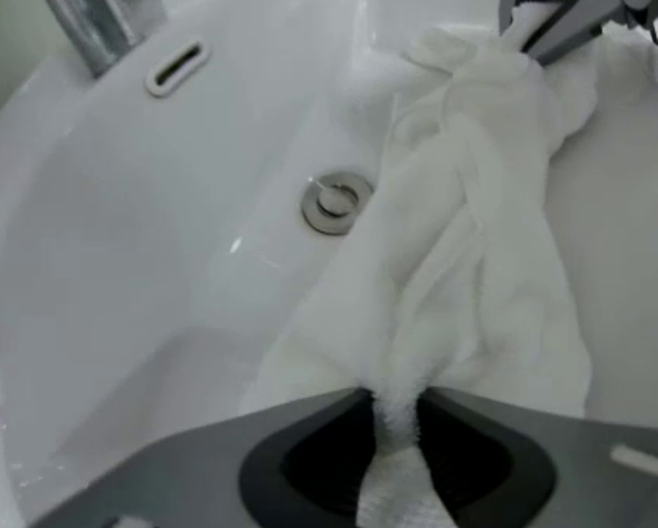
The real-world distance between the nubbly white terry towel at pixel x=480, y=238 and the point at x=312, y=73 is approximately 233 mm.
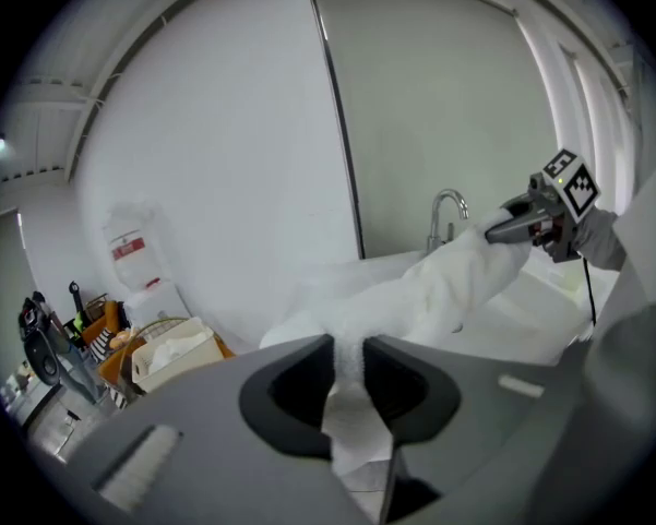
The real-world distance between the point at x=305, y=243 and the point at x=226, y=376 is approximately 545 mm.
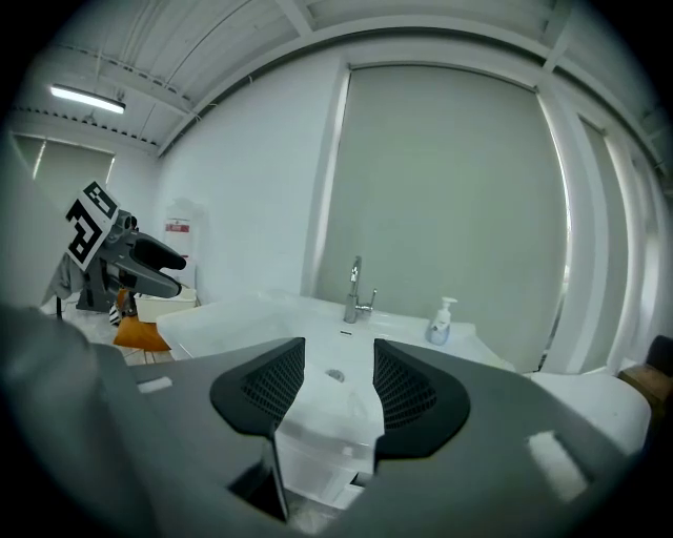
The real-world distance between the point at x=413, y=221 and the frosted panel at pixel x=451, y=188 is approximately 260 mm.
